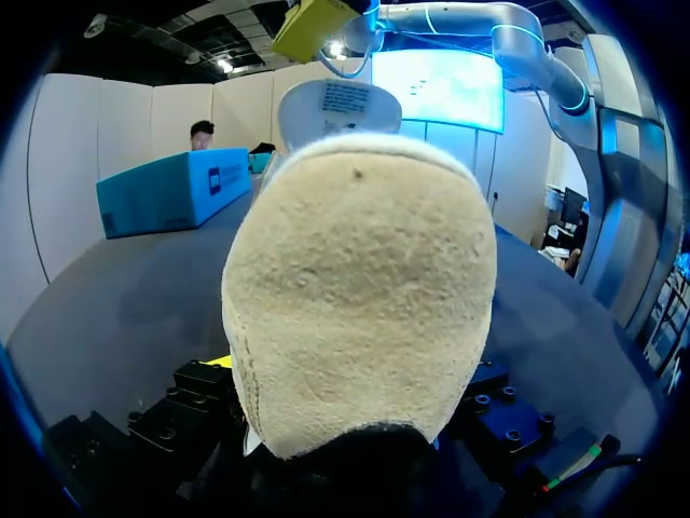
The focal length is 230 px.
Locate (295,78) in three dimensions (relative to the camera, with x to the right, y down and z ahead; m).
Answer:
(-0.492, -1.944, 1.761)

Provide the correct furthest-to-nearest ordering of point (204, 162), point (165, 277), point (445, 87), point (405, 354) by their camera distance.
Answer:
1. point (445, 87)
2. point (204, 162)
3. point (165, 277)
4. point (405, 354)

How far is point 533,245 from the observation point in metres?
2.152

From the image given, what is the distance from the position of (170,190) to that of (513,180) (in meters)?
2.833

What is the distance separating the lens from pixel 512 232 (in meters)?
2.148

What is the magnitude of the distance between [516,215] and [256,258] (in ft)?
9.589

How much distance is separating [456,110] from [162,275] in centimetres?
181.4

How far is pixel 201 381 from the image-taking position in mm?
56

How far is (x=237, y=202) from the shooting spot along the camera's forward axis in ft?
1.688

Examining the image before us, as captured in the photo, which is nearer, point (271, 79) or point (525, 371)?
point (525, 371)

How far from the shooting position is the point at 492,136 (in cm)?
173.4

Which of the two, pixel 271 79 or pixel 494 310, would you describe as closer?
pixel 494 310

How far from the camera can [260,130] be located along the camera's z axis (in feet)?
6.784

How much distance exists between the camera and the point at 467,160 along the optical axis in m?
1.831

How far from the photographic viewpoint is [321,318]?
47 mm

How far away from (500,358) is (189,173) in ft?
1.550

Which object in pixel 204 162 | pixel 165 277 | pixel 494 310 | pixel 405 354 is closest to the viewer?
pixel 405 354

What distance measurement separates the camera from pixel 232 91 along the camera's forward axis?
1847 mm

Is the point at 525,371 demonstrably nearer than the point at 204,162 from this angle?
Yes

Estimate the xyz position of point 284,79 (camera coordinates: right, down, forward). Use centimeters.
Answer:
(-62.7, -196.7, 177.7)

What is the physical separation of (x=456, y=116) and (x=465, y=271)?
177.0 centimetres

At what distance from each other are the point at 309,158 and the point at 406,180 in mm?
21

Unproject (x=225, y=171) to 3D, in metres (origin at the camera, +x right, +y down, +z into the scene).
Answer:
(-0.278, -0.221, 0.458)
